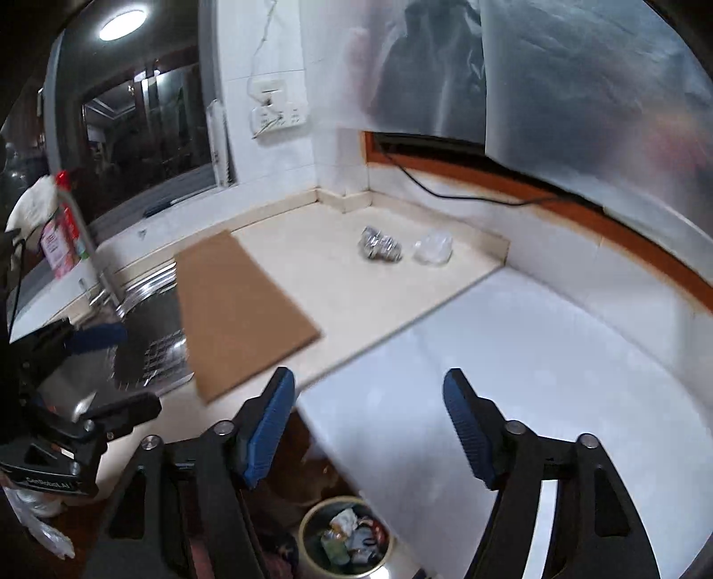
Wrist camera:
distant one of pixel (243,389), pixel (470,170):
Pixel (470,170)
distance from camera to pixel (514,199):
37.7cm
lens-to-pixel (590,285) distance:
31.6cm
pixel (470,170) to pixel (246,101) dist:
58.8cm
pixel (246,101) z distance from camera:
53.9cm
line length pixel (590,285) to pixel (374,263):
35.7cm
